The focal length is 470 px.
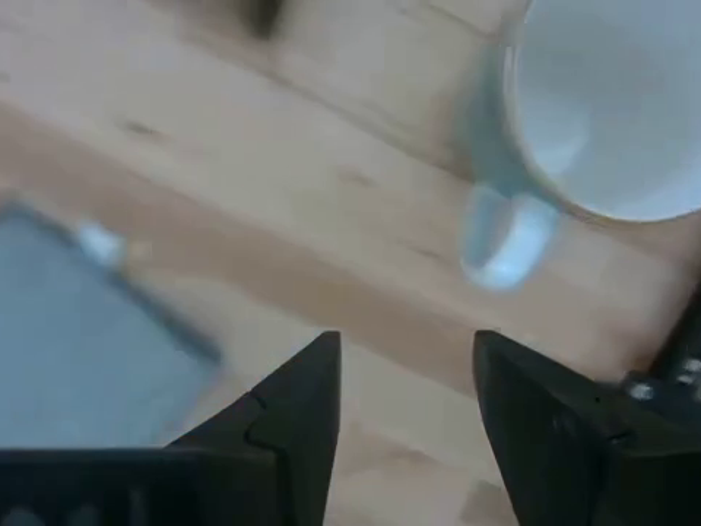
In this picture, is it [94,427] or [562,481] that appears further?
[94,427]

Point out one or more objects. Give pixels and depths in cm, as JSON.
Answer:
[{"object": "small white mug", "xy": [653, 103], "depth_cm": 25.0}]

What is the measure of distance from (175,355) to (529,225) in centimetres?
19.3

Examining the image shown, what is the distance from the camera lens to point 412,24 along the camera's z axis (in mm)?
249

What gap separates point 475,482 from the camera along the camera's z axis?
28.7 cm

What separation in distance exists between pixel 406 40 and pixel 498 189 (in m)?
0.094

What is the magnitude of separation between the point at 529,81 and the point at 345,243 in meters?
0.133

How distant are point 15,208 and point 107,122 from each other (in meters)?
0.070

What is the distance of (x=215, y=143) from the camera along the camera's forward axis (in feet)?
0.846

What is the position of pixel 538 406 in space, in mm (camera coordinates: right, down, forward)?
(30, 23, 74)

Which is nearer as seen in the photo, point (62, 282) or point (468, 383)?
point (62, 282)

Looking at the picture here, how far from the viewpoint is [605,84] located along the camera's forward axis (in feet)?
0.831

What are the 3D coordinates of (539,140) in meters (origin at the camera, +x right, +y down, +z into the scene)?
(0.103, -0.067, 0.256)

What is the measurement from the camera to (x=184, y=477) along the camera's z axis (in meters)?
0.036

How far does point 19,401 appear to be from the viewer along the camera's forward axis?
0.260 metres

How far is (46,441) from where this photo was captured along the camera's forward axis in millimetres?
261

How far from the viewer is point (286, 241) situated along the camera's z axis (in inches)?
10.47

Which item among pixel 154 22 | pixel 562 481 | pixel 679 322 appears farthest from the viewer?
pixel 679 322
